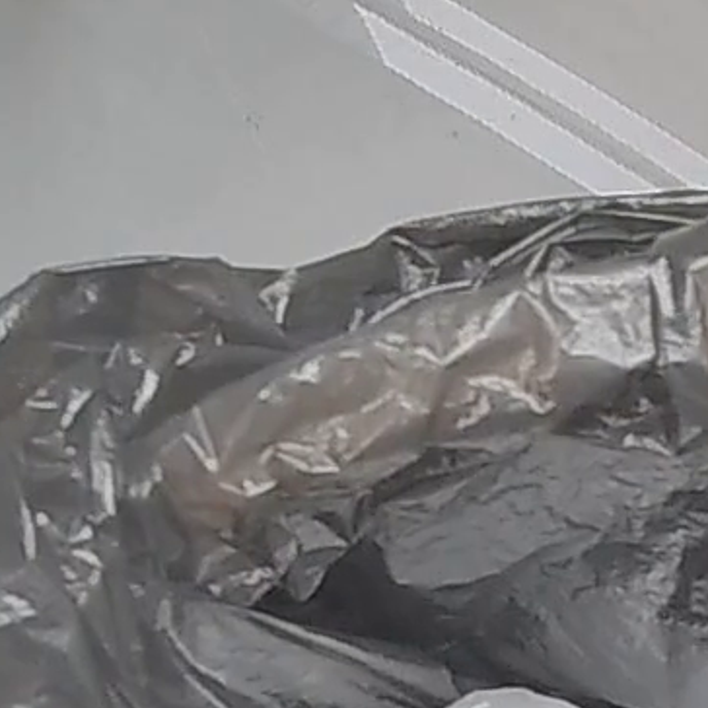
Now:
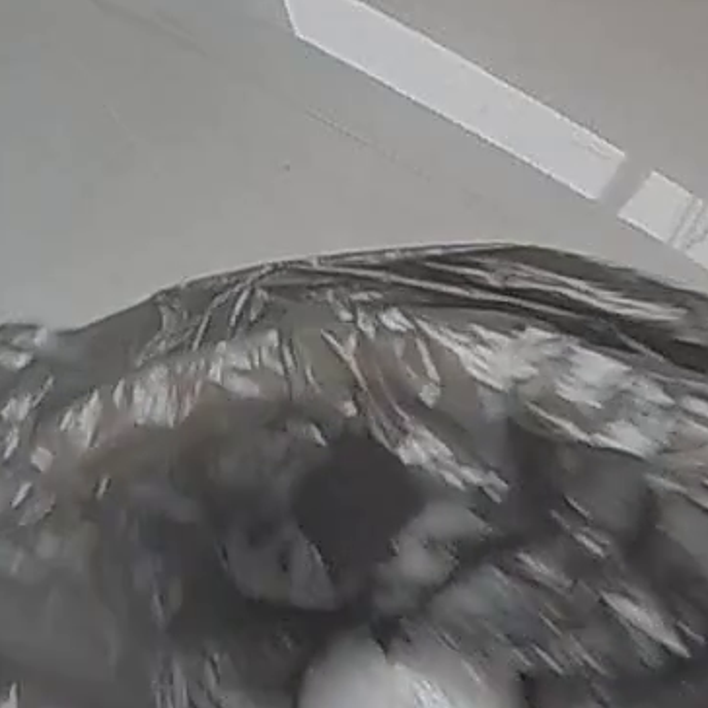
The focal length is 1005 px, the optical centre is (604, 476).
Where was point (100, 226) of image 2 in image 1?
[222, 191]
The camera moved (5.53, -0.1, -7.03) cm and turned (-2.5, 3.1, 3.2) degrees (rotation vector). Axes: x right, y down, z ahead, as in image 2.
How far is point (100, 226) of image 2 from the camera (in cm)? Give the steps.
Same point in image 1: (222, 191)
Lens distortion: too large to triangulate
Depth ≈ 39.3 cm
